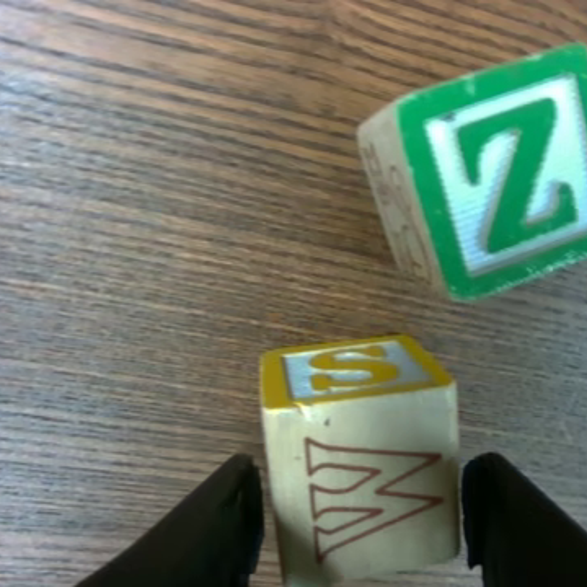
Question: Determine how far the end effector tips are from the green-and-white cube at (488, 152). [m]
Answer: around 0.060 metres

